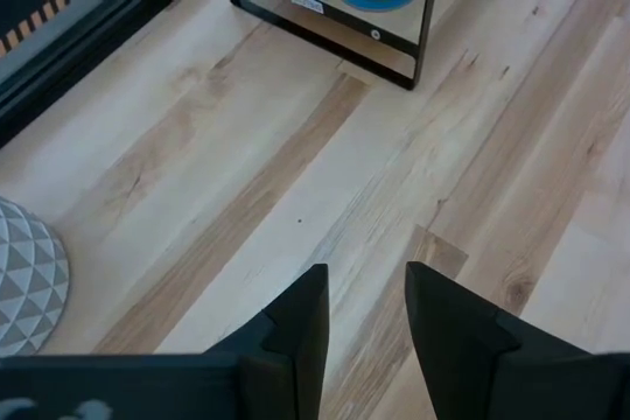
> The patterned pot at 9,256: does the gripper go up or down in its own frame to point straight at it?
down
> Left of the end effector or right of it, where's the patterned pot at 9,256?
left
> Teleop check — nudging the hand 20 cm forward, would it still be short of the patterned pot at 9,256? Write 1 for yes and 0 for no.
0
